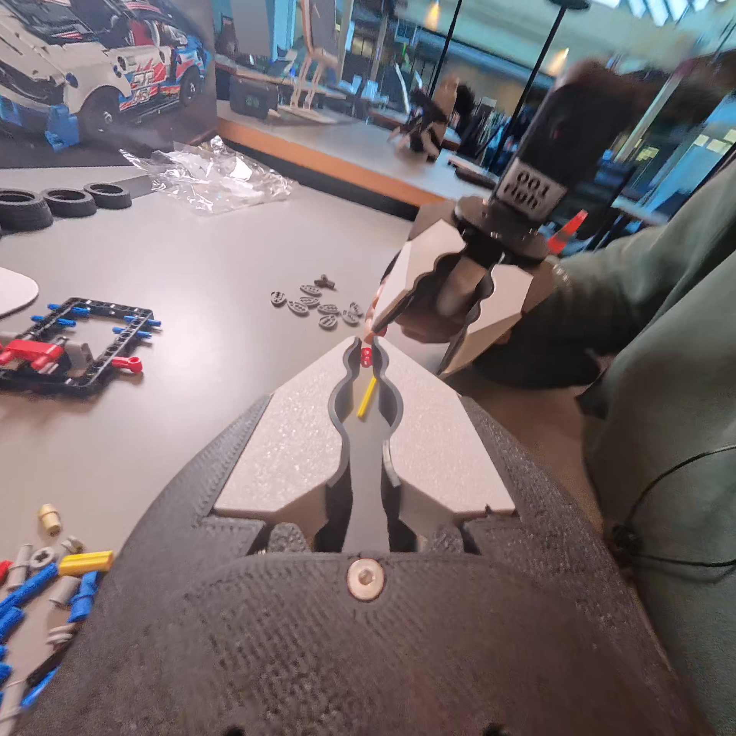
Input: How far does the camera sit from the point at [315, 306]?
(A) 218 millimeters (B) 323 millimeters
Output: (B) 323 millimeters
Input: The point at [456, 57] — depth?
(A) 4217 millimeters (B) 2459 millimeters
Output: (A) 4217 millimeters
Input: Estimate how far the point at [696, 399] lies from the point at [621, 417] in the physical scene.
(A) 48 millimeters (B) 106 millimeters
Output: (A) 48 millimeters
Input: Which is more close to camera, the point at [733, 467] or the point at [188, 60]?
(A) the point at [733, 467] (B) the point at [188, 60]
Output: (A) the point at [733, 467]
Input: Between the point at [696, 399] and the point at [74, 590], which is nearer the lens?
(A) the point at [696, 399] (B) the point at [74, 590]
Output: (B) the point at [74, 590]
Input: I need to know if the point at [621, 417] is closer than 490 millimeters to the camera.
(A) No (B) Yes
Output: (B) Yes
